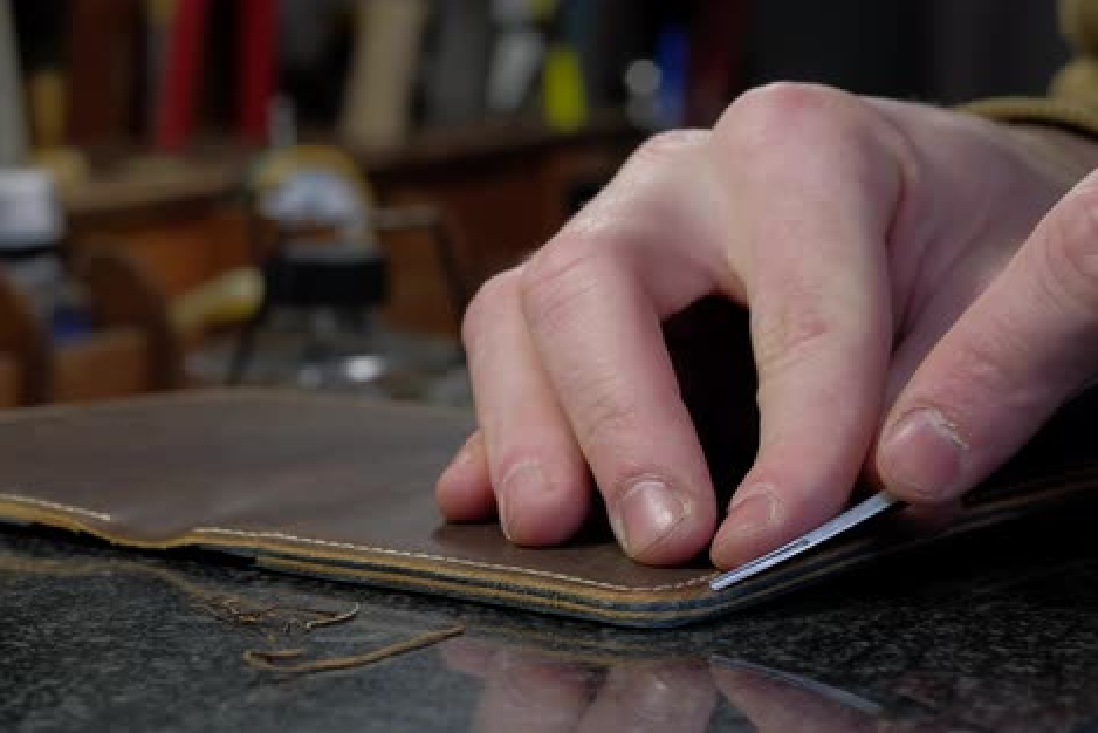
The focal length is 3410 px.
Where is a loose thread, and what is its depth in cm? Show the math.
Location: (345, 661)
Edge pixels: (249, 666), (464, 631)
Size in pixels = √((464 - 249)² + (666 - 631)²) = 218 px
True size ≈ 4.8 cm
Distance = focal length × true size / size in pixels = 3410 × 4.8 / 218 = 75.1 cm
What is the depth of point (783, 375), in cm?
82.8
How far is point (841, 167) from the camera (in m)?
0.862
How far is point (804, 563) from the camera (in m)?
0.801
